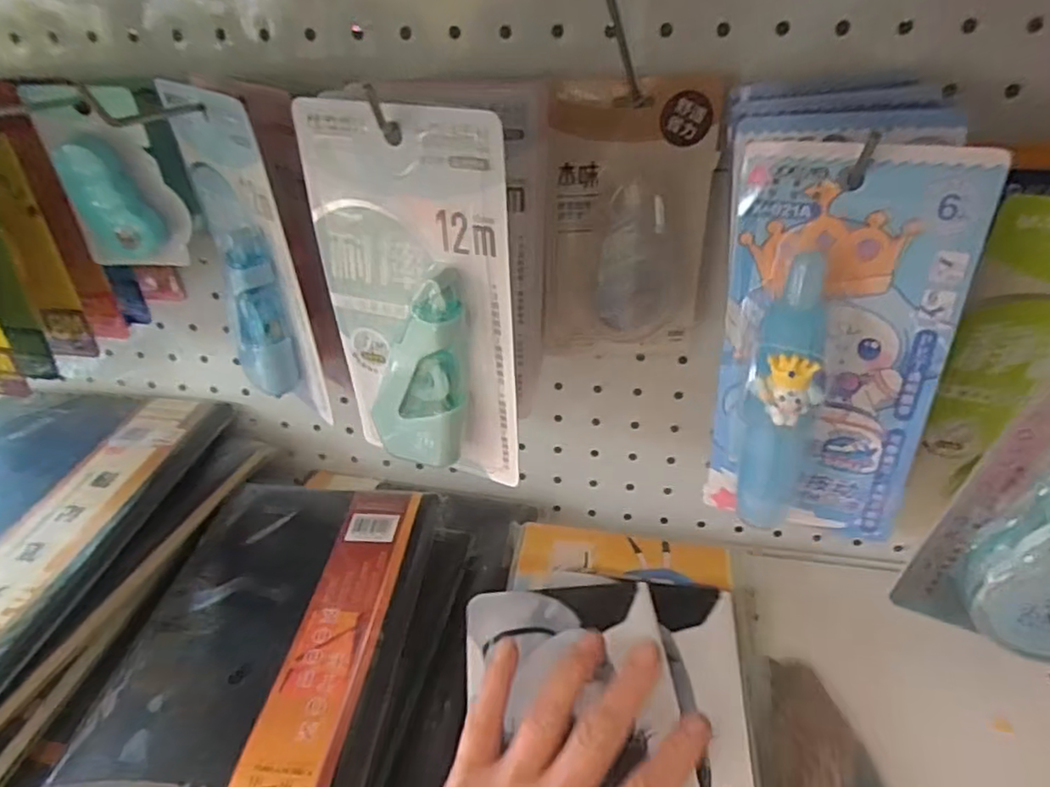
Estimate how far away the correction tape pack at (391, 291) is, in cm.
25.3
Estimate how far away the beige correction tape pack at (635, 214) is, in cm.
32.3
